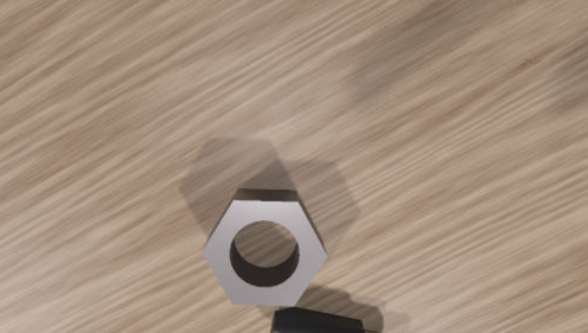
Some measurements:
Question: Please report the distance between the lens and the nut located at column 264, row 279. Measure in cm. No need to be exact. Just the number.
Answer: 19

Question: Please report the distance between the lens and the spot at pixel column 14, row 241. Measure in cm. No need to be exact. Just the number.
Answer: 19

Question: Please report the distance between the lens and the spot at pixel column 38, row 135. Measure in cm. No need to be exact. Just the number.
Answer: 19

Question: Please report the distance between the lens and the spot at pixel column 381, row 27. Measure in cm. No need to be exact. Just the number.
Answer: 19

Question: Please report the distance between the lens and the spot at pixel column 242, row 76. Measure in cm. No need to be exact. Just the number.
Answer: 19

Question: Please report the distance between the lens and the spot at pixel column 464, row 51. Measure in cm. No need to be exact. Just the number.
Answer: 19

